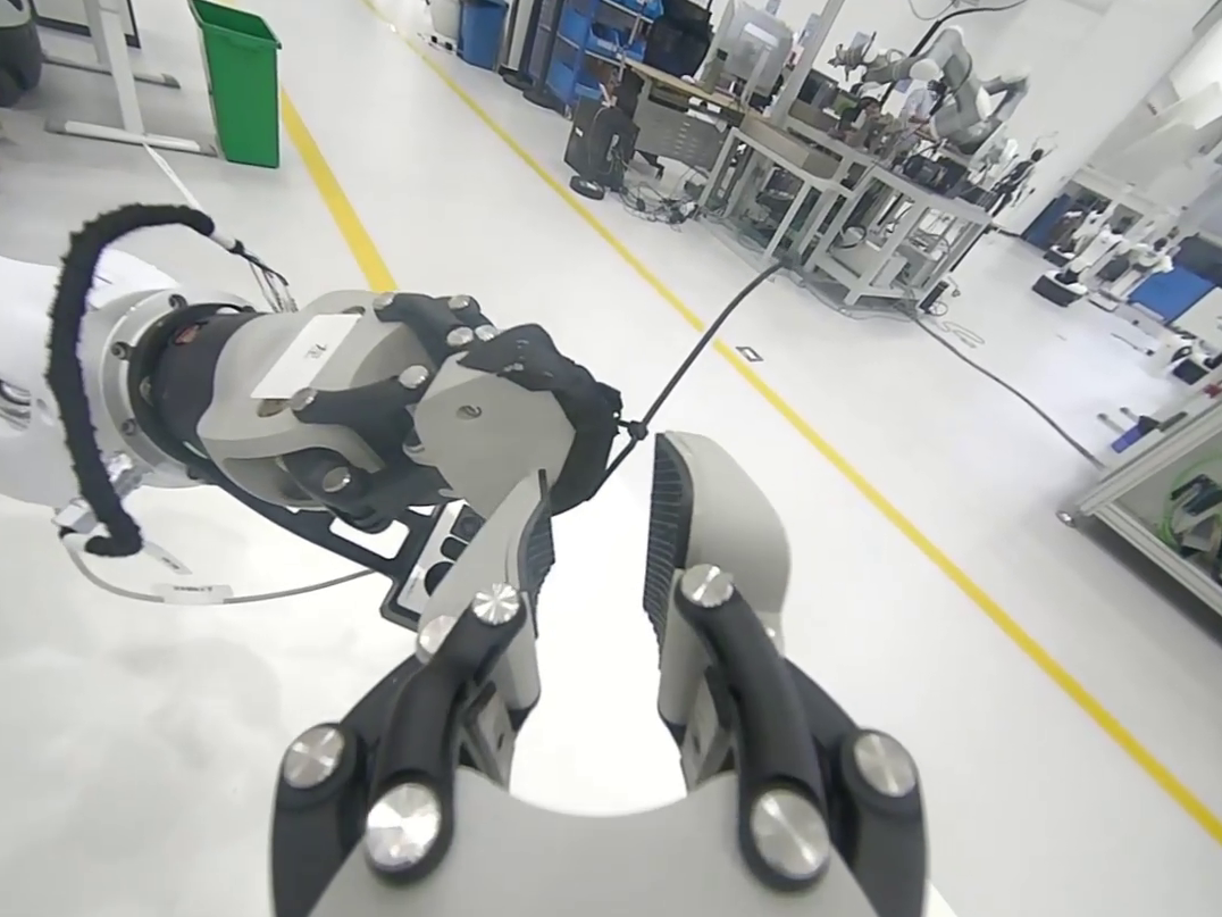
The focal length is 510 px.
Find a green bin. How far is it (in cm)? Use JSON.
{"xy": [241, 48], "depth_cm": 188.3}
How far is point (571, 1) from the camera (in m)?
4.34
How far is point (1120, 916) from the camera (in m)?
1.23
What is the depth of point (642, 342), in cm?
236.3
